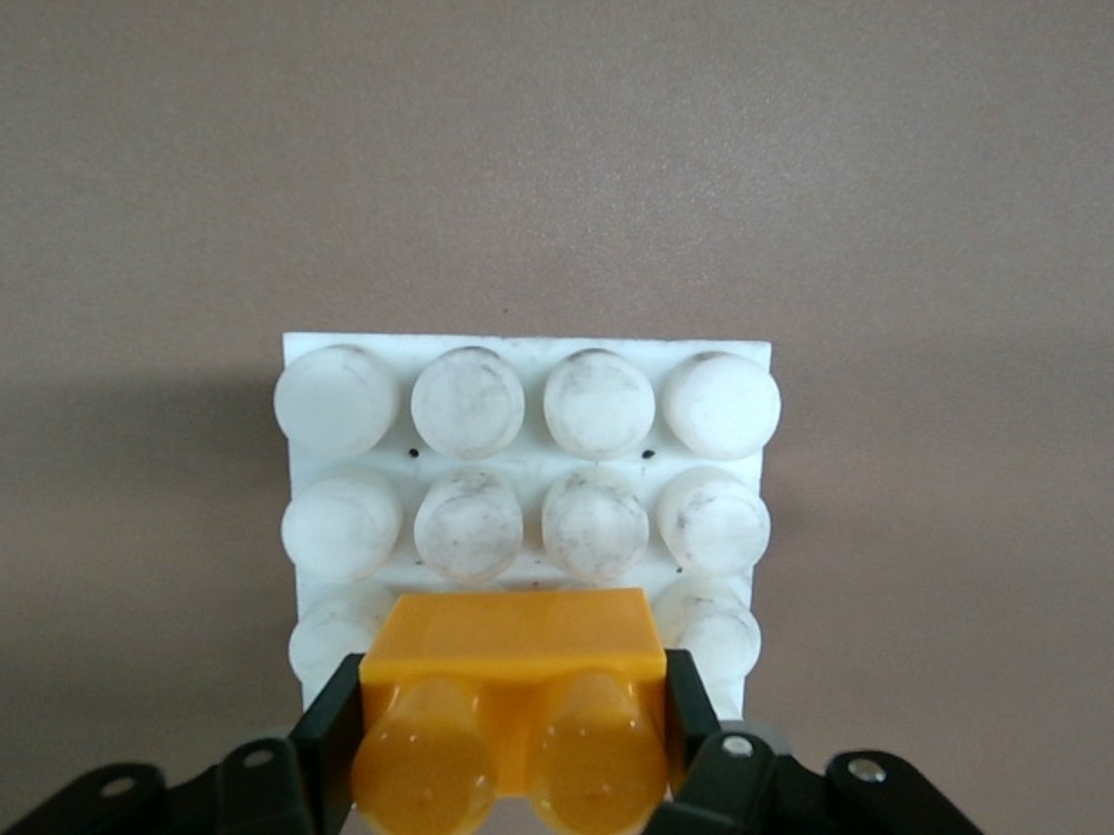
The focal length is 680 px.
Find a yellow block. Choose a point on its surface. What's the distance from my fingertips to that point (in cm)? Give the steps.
Where the fingertips would meet: at (520, 679), depth: about 16.4 cm
Yellow block: at (500, 694), depth: about 13.7 cm
Ahead = object depth - fingertip depth = 13.7 - 16.4 = -2.7 cm
Right of the fingertips: about -0.2 cm
Down from the fingertips: about -0.7 cm
Total distance = sqrt(ahead^2 + right^2 + down^2) = sqrt((-2.7)^2 + (-0.2)^2 + (-0.7)^2) = 2.8 cm
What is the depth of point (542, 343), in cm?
17.9
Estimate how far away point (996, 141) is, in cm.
18.3
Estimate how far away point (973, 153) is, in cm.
18.3
